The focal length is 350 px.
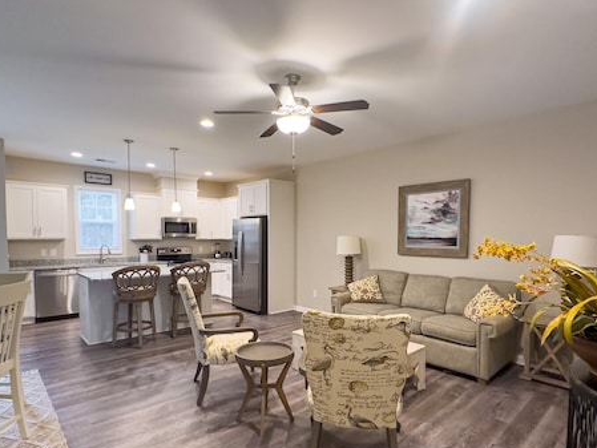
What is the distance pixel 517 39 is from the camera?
7.63 feet

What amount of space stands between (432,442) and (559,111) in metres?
3.39

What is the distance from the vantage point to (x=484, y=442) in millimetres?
2290

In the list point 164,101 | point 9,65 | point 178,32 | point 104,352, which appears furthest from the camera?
point 104,352

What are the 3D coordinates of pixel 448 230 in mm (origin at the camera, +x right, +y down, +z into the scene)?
(1916, 105, 4391)

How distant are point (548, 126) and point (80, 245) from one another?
23.8 ft

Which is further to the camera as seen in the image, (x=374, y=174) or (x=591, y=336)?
(x=374, y=174)

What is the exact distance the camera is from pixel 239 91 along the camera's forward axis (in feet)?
10.5

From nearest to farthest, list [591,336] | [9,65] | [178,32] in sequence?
[591,336] < [178,32] < [9,65]

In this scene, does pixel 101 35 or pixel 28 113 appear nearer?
pixel 101 35

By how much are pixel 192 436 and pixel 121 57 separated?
2767 mm

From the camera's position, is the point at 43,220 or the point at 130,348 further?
the point at 43,220

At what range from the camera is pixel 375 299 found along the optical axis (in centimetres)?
462

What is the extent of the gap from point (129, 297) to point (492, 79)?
14.5ft

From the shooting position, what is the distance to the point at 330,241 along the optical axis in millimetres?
5979

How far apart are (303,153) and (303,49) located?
10.1ft

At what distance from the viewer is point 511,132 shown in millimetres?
3908

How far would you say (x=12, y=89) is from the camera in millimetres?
3231

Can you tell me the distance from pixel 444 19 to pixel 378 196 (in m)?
3.23

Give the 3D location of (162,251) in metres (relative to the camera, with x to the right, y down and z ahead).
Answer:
(-2.85, 0.62, 7.31)

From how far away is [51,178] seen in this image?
6.19 metres

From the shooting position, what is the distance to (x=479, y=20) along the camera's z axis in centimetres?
213

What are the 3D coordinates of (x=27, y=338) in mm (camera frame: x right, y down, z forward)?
(-3685, 1575, 4649)
